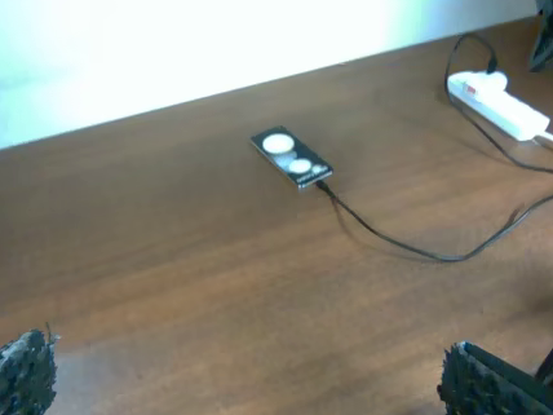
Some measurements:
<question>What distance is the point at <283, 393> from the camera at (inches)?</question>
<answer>17.6</answer>
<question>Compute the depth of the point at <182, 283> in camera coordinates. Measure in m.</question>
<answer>0.554</answer>
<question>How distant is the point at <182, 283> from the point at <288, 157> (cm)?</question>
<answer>29.6</answer>
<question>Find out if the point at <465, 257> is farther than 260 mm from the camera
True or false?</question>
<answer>true</answer>
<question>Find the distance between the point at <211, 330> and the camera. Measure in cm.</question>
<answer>50.4</answer>
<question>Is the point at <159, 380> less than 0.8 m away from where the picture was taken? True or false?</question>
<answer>true</answer>
